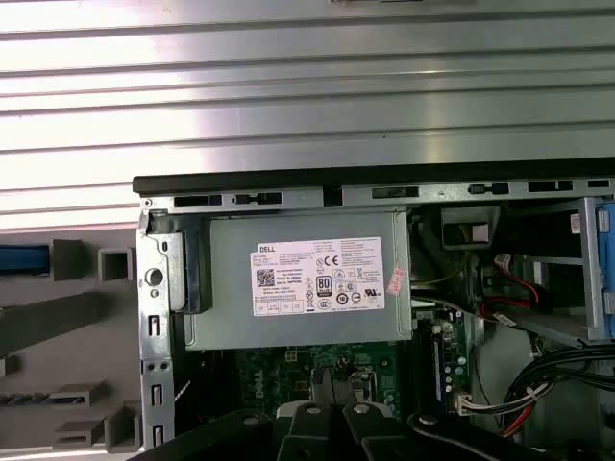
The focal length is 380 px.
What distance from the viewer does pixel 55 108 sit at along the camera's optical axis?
1.249ft

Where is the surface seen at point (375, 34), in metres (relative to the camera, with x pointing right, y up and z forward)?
(0.071, 0.208, 0.390)

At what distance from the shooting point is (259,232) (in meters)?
0.224

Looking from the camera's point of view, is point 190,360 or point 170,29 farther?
point 170,29

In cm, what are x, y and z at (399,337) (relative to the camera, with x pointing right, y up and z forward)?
(5.5, -6.0, 22.4)

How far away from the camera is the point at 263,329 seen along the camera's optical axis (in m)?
0.223

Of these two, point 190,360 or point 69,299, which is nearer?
point 190,360

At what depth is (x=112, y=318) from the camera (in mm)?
370

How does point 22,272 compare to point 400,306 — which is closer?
point 400,306

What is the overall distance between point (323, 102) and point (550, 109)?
0.236 metres

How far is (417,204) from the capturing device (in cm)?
22.2

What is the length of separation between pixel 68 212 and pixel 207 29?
0.763ft

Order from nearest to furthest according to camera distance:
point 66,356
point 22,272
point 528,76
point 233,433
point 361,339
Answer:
point 233,433
point 361,339
point 22,272
point 66,356
point 528,76

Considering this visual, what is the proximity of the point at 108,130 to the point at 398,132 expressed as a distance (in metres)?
0.294

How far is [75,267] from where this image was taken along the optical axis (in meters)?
0.362

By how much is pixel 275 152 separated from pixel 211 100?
0.273 ft

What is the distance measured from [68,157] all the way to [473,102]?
1.365 feet

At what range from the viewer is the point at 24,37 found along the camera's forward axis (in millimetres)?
382

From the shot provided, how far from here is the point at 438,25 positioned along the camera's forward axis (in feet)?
1.285

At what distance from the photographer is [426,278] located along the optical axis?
0.375 meters

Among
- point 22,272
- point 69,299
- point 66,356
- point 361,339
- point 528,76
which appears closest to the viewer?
point 361,339

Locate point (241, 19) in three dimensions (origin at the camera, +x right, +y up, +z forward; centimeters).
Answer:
(-6.6, 22.1, 38.6)

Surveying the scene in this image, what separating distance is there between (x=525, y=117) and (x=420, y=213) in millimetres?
153
